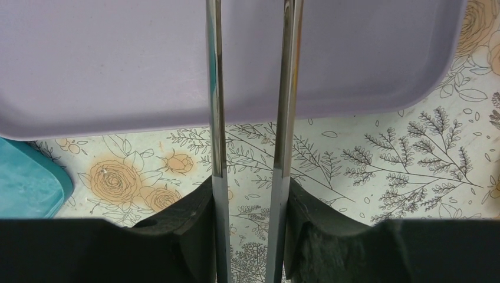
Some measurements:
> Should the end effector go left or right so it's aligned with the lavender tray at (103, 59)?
left
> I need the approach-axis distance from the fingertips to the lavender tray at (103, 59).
6.1 centimeters
